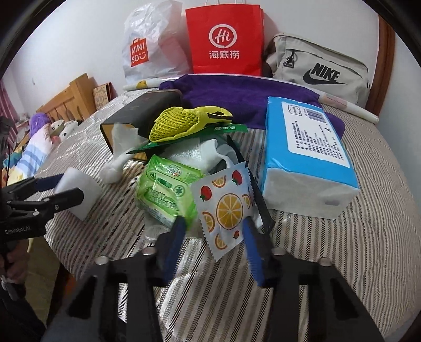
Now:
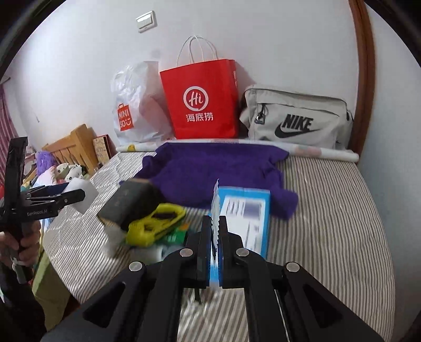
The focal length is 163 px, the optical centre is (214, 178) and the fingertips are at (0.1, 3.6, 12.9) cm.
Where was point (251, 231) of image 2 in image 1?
[324, 130]
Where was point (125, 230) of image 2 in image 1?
[143, 136]
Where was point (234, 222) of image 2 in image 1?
[303, 120]
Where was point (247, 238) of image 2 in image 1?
[324, 134]
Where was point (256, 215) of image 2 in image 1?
[322, 119]
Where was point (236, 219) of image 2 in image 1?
[303, 119]
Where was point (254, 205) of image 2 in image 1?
[316, 113]
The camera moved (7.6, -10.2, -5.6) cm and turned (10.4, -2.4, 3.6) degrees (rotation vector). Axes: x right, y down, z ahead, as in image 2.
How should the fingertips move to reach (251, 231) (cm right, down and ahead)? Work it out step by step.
In image 1: (324, 130)
Lens distortion: too large to triangulate
Depth by eye ≈ 20.1 cm
Right of the camera ≈ 4.9 cm
Down from the camera ≈ 6.9 cm
Offset = (right, down, depth) - fingertips = (4.9, 6.9, 20.1) - (0.1, 3.6, 12.9) = (4.8, 3.3, 7.2) cm
Between the fingers? no
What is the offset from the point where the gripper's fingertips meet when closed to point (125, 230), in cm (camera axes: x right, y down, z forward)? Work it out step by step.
In image 1: (143, 136)
Lens distortion: too large to triangulate
Depth by eye ≈ 24.3 cm
Right of the camera ≈ -15.6 cm
Down from the camera ≈ 9.1 cm
Offset = (right, down, depth) - fingertips = (-15.6, 9.1, 24.3) - (0.1, 3.6, 12.9) = (-15.7, 5.5, 11.4) cm
Between the fingers? no
